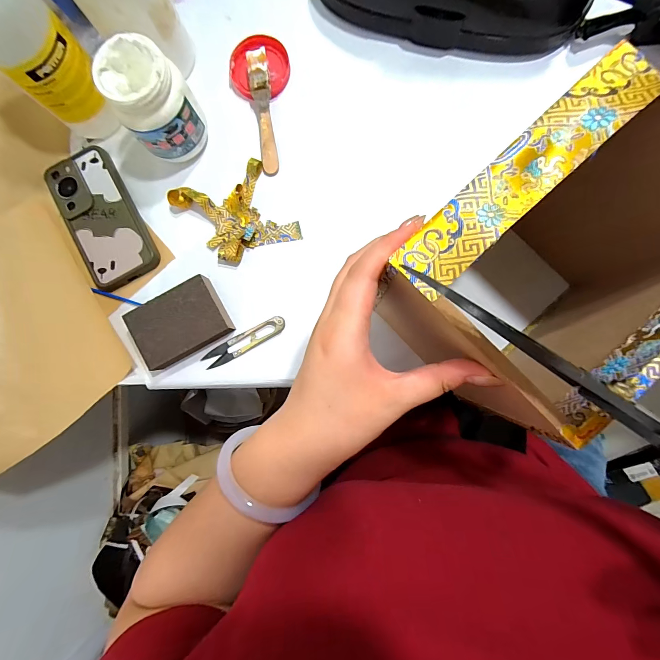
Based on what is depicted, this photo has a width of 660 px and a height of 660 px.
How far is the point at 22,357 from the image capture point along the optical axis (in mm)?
345

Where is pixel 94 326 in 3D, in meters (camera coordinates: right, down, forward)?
(-0.292, -0.004, 0.395)

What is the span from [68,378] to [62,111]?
28.8cm

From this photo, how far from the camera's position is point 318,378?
198mm

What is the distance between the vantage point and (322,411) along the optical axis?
0.20m

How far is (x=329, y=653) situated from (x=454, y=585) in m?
0.07

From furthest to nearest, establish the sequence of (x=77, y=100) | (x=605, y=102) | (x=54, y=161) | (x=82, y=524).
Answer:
1. (x=82, y=524)
2. (x=54, y=161)
3. (x=77, y=100)
4. (x=605, y=102)

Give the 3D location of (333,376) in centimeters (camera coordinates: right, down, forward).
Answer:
(0.2, 2.8, 19.3)

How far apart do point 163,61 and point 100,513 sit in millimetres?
768

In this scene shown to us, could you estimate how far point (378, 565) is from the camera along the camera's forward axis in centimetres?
17.9

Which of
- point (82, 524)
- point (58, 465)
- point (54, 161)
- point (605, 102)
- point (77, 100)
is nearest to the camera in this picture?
point (605, 102)

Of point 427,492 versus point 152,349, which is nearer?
point 427,492

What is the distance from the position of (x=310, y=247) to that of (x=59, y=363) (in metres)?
0.32

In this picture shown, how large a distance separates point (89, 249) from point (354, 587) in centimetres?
41.9

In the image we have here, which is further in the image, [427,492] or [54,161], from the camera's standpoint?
[54,161]

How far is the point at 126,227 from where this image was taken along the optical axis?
36.9 cm

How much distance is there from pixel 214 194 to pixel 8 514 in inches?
20.93

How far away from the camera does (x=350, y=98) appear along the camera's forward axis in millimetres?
382

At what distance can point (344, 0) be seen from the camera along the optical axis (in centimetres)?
36.9

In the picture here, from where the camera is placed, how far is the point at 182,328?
1.119 ft

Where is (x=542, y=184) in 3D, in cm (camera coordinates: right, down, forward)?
(11.8, -8.1, 17.7)

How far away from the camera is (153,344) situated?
0.34 meters

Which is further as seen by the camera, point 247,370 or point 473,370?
point 247,370
